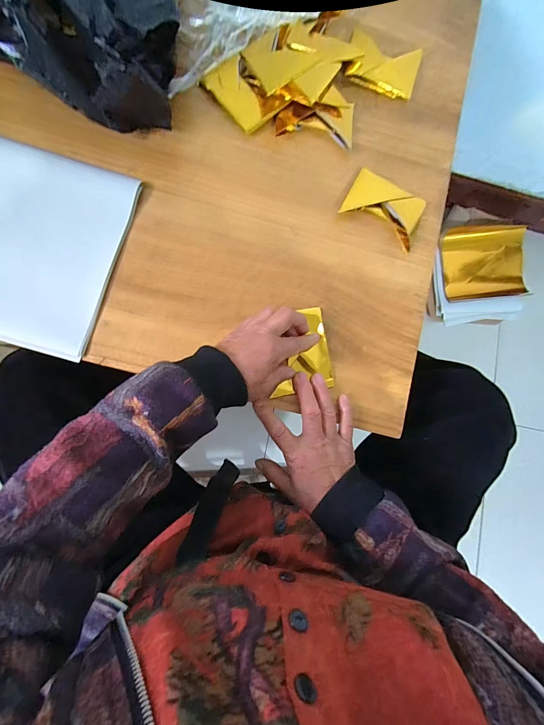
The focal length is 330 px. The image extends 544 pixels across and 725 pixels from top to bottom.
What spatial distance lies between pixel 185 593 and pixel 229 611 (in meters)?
0.033

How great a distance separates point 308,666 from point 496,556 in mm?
1761

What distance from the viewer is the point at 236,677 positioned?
0.535 ft

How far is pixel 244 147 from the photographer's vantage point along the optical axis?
404 millimetres

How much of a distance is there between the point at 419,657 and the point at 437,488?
0.285 metres

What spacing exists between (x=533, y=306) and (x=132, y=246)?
133.3 centimetres

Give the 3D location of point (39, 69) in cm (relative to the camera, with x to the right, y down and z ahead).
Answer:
(-22.7, -28.7, 31.8)

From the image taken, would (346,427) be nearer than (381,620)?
No

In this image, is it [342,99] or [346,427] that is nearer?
[346,427]

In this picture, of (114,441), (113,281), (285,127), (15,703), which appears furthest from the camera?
(285,127)

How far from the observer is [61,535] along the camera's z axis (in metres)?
0.209

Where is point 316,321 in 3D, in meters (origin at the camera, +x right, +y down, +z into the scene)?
(0.053, -0.049, 0.388)

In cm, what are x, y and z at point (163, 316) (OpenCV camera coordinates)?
(-12.3, -5.2, 36.9)

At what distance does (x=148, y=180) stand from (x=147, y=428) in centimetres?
30.0

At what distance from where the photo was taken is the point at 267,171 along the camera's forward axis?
0.407 m

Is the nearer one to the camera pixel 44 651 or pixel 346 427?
pixel 44 651

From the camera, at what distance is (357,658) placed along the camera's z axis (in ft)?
0.607

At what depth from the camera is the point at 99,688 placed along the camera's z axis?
157mm

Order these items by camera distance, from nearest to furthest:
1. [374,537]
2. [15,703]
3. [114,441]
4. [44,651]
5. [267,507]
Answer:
[15,703]
[44,651]
[114,441]
[374,537]
[267,507]

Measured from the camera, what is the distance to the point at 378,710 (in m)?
0.163

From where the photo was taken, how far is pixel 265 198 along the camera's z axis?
0.403 meters

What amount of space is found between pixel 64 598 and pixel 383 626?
0.644 ft

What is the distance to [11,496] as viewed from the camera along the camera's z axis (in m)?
0.211
